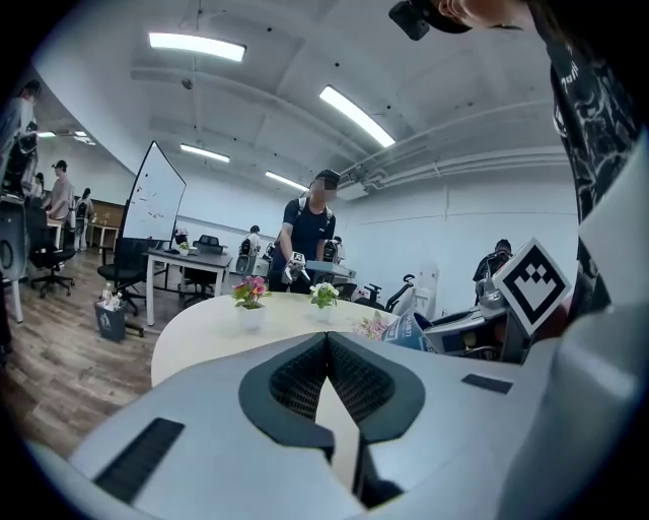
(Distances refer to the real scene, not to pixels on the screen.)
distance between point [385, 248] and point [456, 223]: 153 centimeters
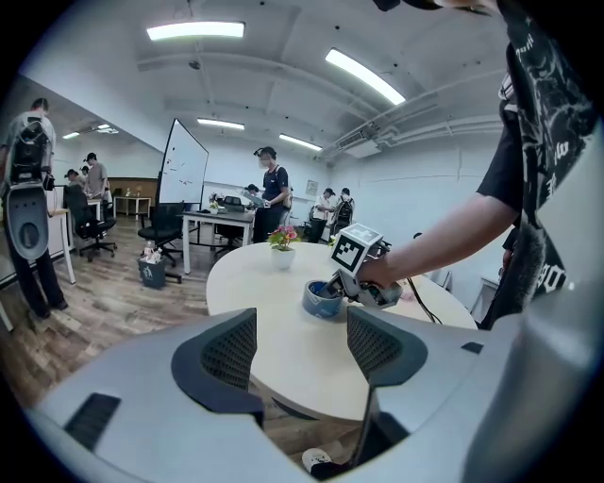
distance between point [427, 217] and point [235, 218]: 325 centimeters
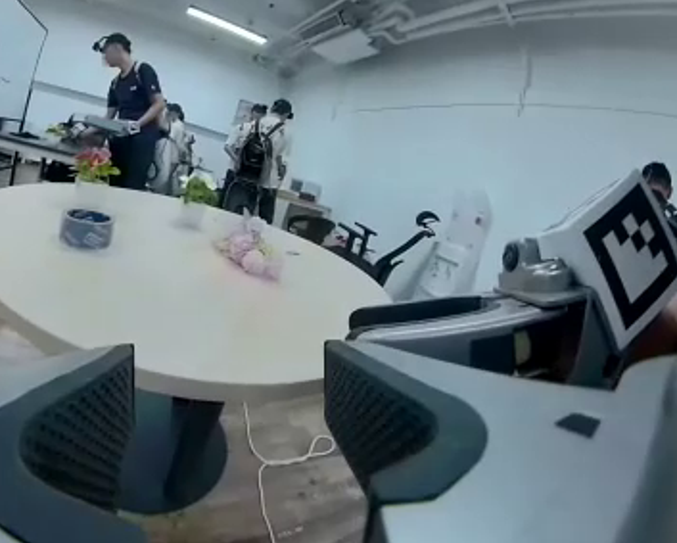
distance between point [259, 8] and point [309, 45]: 108 centimeters
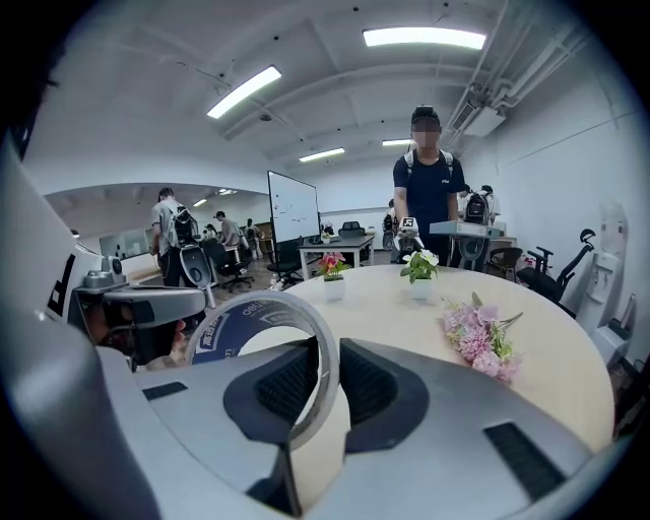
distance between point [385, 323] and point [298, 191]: 235 centimeters
